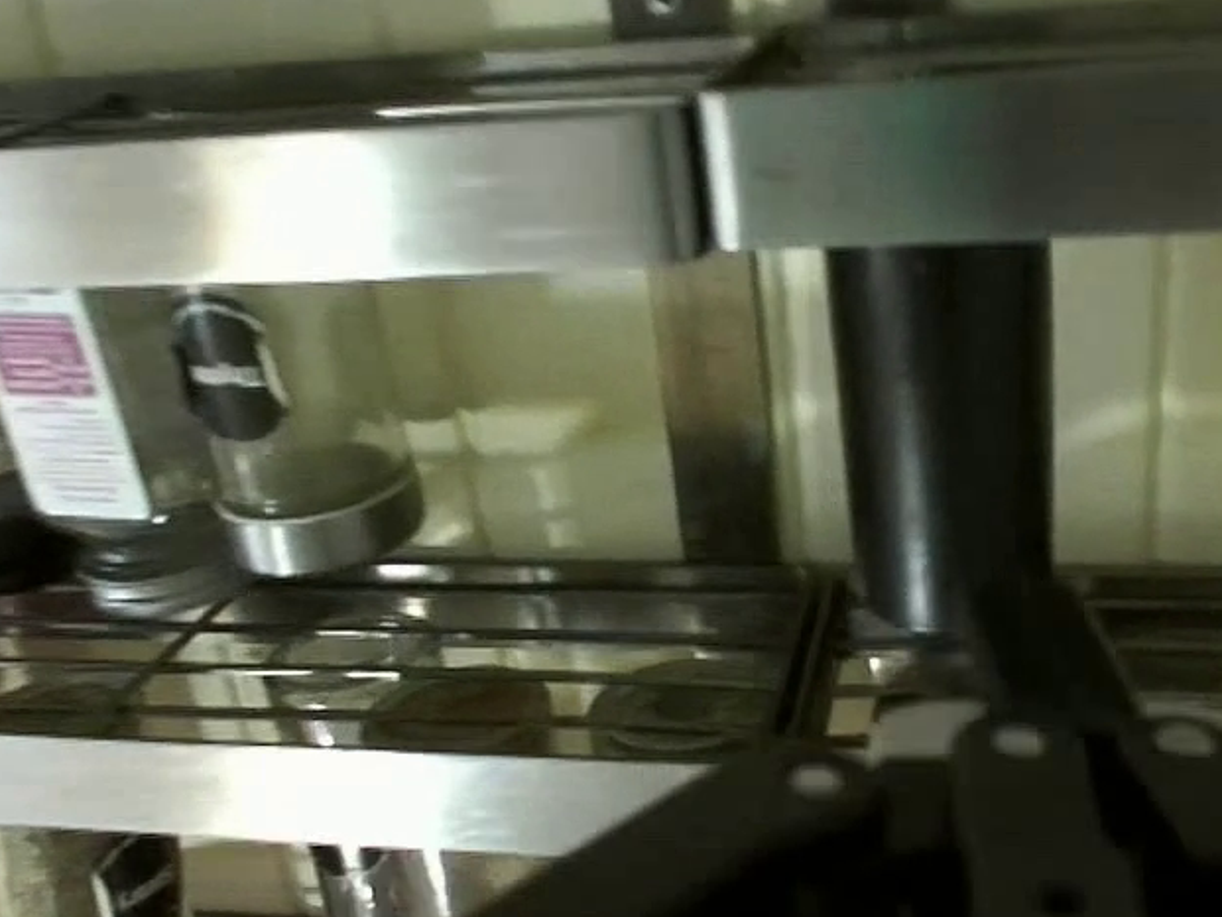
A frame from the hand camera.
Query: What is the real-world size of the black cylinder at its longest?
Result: about 0.067m
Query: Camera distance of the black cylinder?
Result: about 0.234m
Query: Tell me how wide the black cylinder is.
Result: about 0.035m
